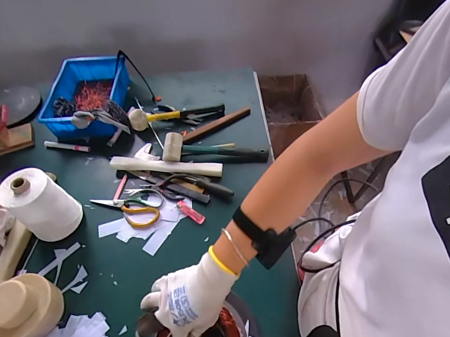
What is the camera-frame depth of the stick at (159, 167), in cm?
76.1
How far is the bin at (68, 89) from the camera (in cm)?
89.6
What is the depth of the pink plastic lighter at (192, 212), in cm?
70.1
